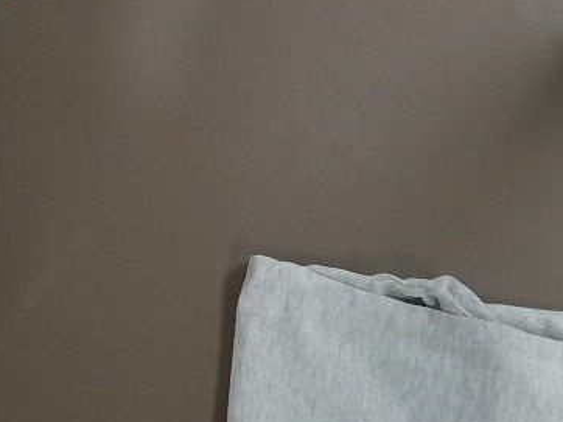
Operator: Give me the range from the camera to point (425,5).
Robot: 451 mm
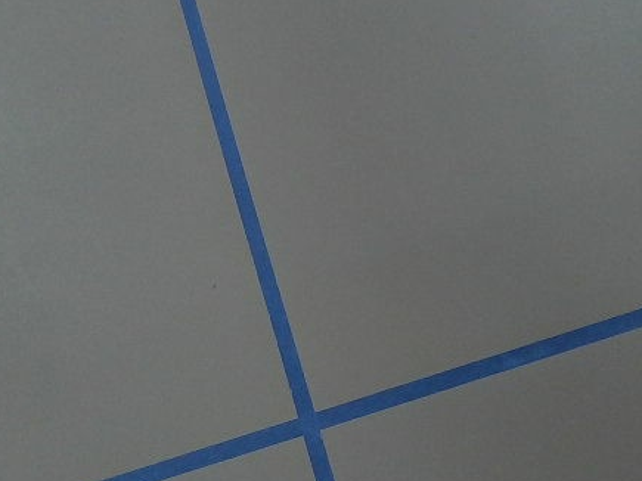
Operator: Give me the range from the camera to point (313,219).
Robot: 420 mm
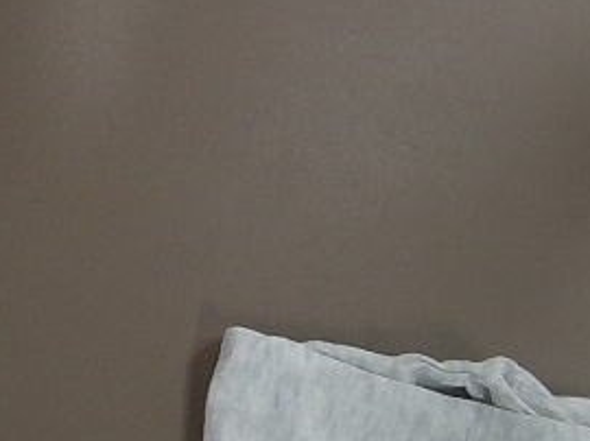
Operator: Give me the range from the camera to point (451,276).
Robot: 398 mm
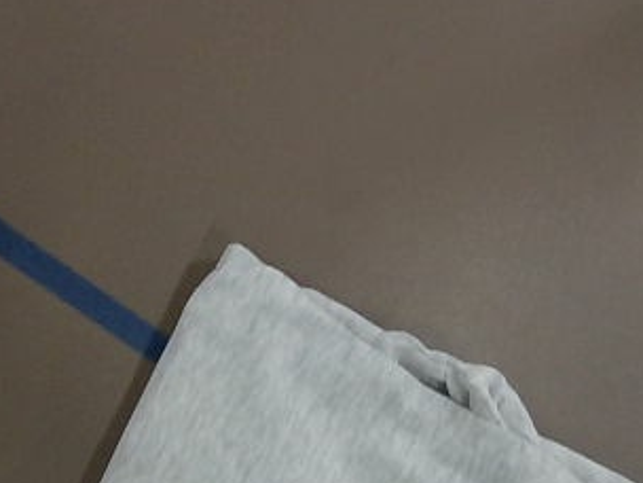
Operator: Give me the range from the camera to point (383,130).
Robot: 380 mm
